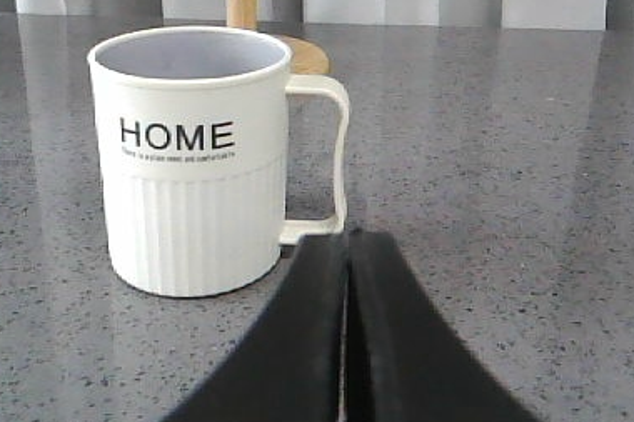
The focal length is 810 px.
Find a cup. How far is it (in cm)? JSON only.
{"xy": [194, 160], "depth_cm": 30.1}
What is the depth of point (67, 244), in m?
0.365
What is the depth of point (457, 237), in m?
0.379
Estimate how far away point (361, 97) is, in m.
0.549
